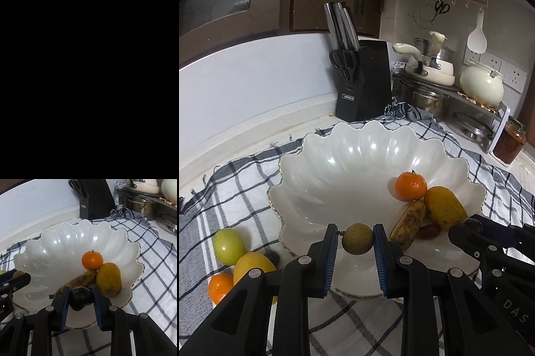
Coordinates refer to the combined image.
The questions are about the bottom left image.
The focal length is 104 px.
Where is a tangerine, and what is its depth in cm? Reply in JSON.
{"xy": [92, 260], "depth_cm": 21.3}
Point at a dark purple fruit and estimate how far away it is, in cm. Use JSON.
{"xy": [80, 295], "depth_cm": 10.4}
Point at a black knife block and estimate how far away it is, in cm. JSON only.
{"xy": [96, 199], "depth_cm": 36.4}
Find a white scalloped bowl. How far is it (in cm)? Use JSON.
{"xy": [62, 247], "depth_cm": 30.3}
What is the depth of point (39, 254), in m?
0.280
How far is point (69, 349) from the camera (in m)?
0.133
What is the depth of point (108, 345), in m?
0.130
